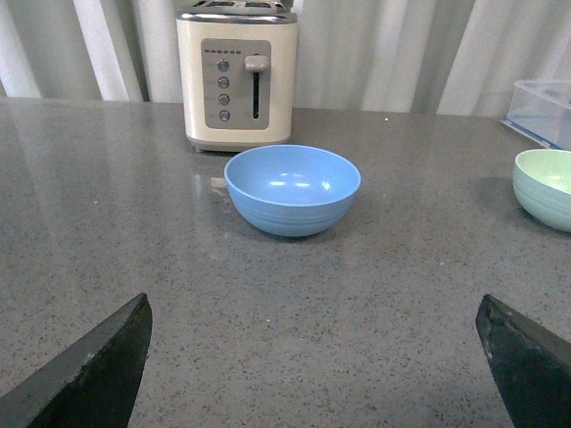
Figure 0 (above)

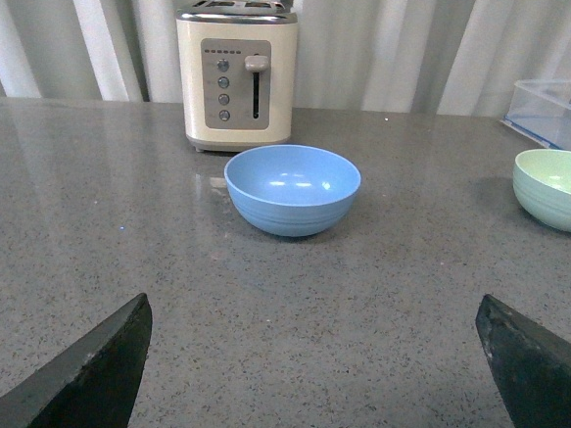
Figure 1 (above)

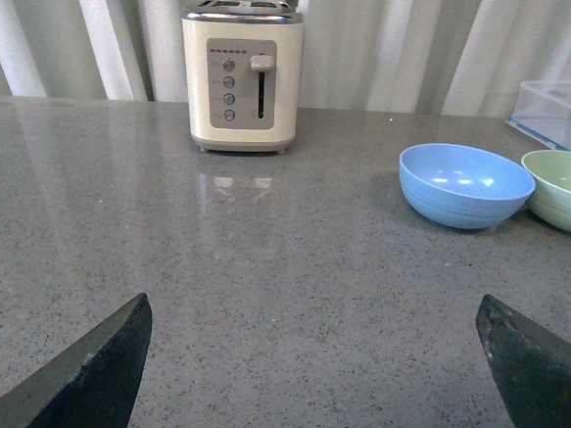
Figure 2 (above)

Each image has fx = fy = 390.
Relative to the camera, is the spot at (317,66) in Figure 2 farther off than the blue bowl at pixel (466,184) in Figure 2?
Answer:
Yes.
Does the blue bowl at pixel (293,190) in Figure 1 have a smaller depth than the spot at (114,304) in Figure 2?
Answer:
No.
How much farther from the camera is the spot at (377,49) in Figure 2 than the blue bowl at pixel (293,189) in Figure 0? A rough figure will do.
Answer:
278mm.
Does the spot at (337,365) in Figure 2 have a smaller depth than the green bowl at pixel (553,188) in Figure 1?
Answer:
Yes.
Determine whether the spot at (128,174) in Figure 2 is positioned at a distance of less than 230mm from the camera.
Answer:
No.
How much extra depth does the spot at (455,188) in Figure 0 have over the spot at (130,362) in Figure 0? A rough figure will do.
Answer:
Approx. 426mm.
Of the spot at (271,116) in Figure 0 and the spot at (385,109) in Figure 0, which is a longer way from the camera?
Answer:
The spot at (385,109) in Figure 0.
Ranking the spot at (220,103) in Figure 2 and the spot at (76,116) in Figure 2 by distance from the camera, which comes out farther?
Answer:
The spot at (76,116) in Figure 2.
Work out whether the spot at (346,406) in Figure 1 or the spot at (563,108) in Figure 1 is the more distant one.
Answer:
The spot at (563,108) in Figure 1.
